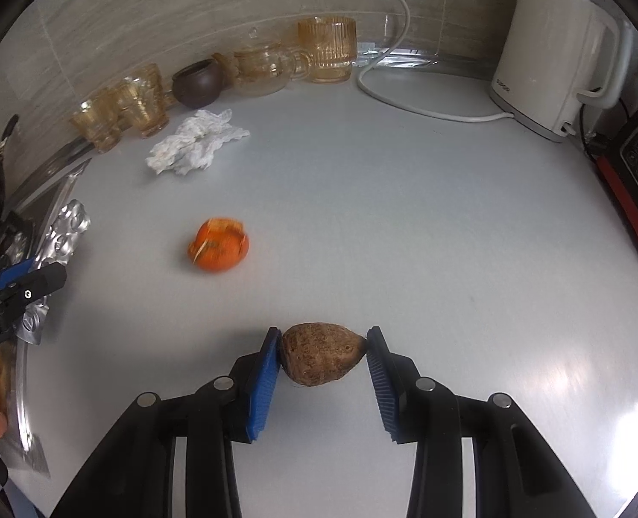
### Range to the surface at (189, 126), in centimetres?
21.2

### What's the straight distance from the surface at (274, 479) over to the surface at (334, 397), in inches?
2.3

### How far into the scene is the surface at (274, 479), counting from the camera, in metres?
0.101

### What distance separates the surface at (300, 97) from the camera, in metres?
0.271

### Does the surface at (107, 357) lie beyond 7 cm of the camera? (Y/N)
Y.

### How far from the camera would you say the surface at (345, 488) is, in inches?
3.8

